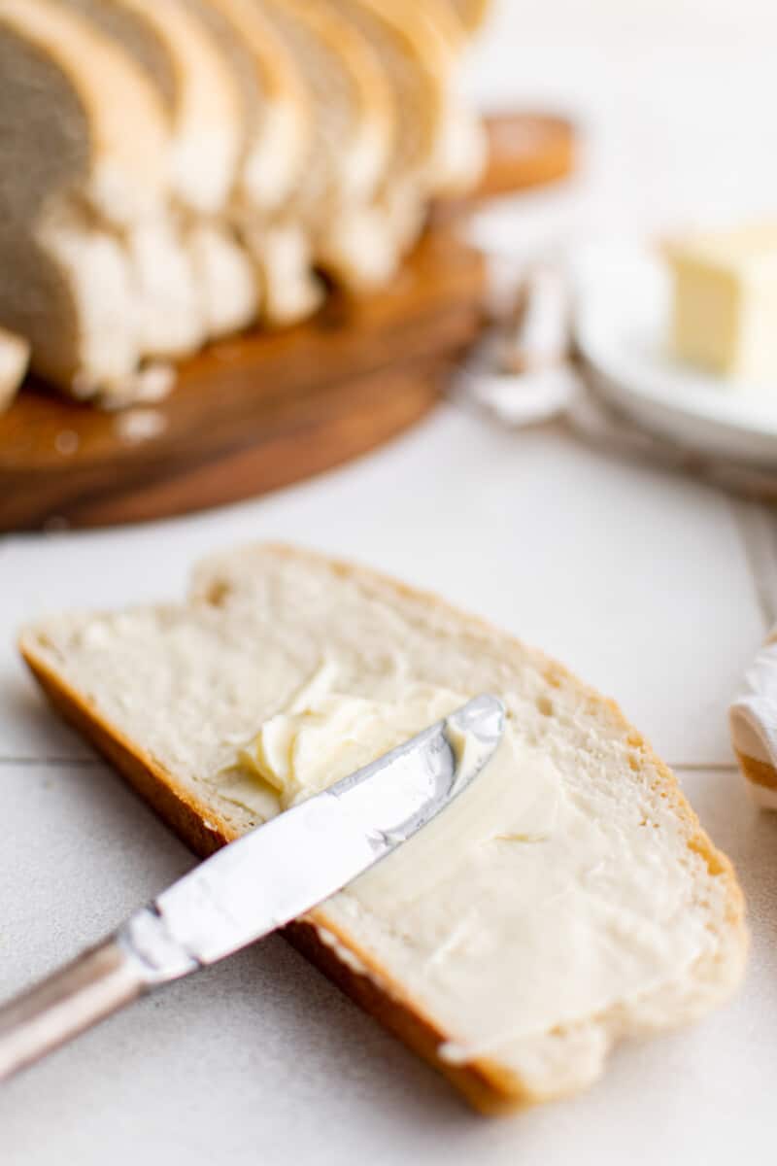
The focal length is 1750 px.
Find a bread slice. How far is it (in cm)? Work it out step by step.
Pixel: (468, 890)
Edges: (60, 616), (707, 1007)
Apparent size = sqrt((707 - 60)^2 + (1007 - 616)^2) = 756 px
Actual size ≈ 13.0 cm
Distance from the camera = focal length * actual size / apparent size = 1750 * 13.0 / 756 = 30.1 cm
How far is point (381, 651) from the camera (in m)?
0.34
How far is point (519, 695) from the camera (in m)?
0.33
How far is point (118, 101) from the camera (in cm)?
39.9
